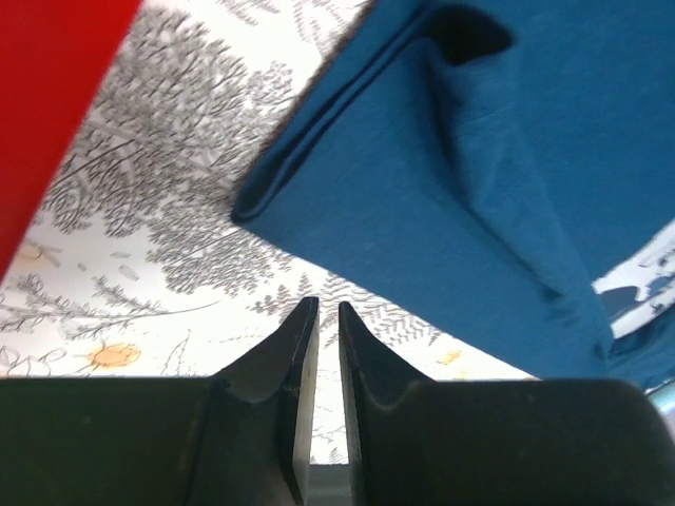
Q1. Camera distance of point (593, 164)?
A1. 20.6 centimeters

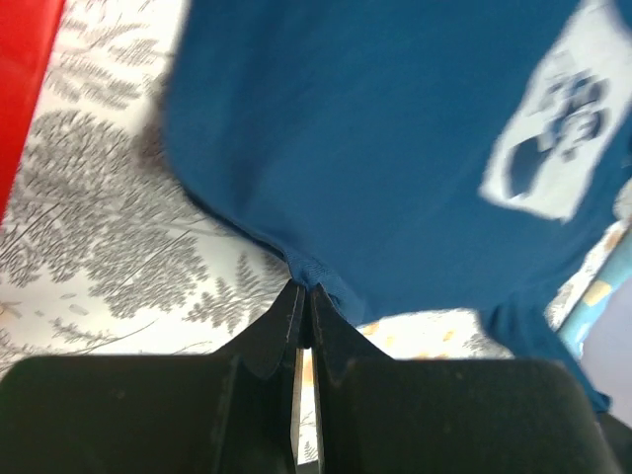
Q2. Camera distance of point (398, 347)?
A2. 38.0 centimeters

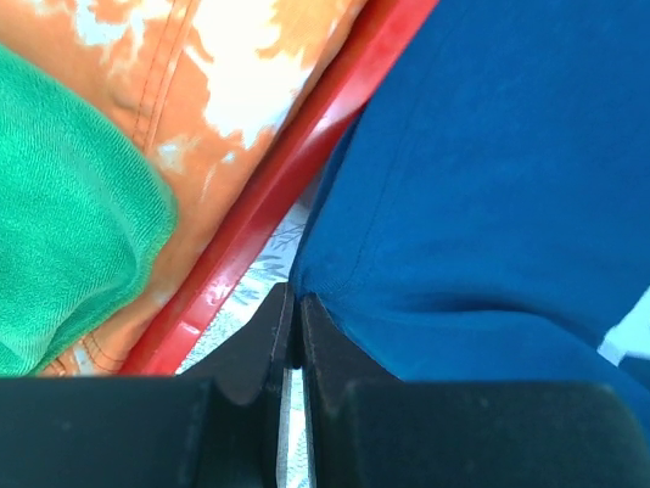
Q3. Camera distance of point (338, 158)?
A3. 21.2 centimeters

